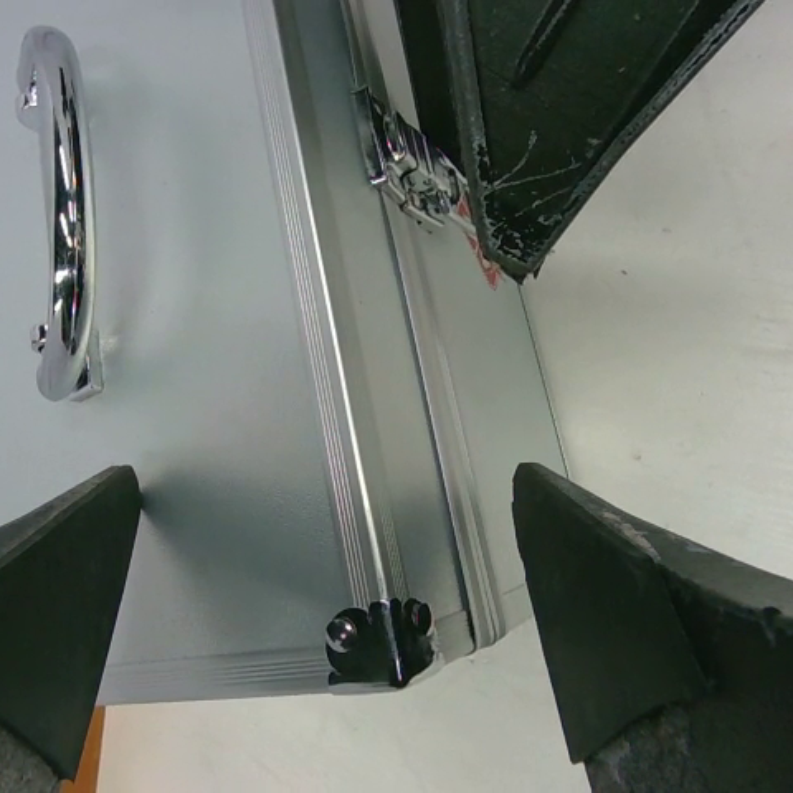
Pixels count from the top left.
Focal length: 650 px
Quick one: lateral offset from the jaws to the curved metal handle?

Around 6.6 centimetres left.

